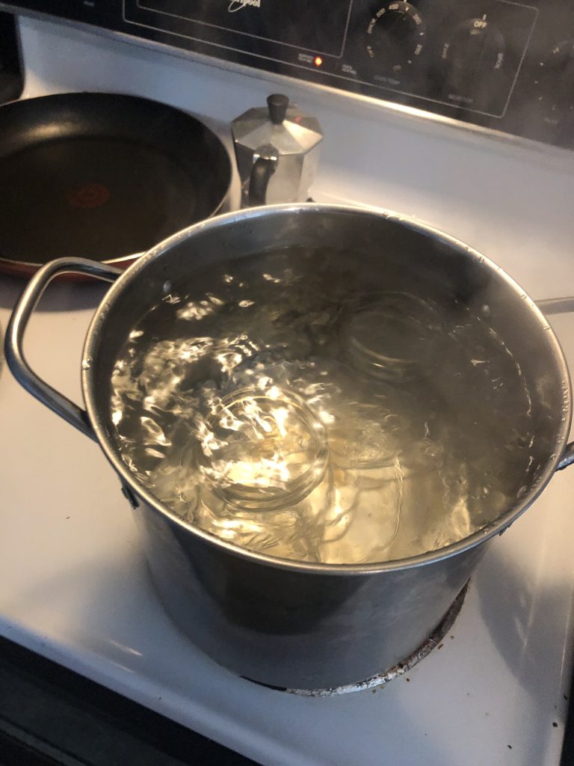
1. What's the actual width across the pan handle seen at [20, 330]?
Probably around 8.5 cm.
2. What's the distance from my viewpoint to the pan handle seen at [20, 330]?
55.6 cm, roughly.
